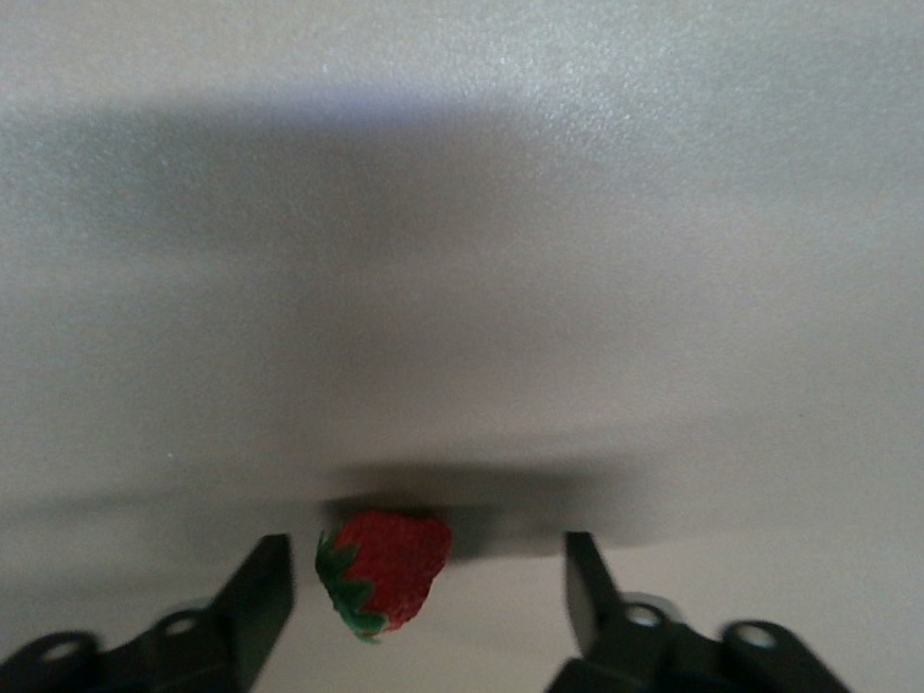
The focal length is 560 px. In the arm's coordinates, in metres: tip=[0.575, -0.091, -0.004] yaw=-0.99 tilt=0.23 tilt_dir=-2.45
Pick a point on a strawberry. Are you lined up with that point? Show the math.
Strawberry: pixel (377, 566)
Where the gripper would land: (428, 552)
Offset right in the picture ≈ -0.012 m
Offset up in the picture ≈ 0.013 m (measured parallel to the ground, though from here the point appears below the landing spot)
Picture right, in the arm's axes = (cos(yaw), sin(yaw)) = (cos(-0.99), sin(-0.99)) = (0.549, -0.836)
Picture up, in the arm's axes = (-sin(yaw), cos(yaw)) = (0.836, 0.549)
Move = offset right × picture right + offset up × picture up = -0.012 × (0.549, -0.836) + 0.013 × (0.836, 0.549) = (0.004, 0.017) m
New position = tip + move = (0.575, -0.091) + (0.004, 0.017) = (0.579, -0.074) m
Distance to move = √(0.004² + 0.017²) = 0.017 m
Lined up (within 0.02 m)? 0.017 < 0.02, so yes
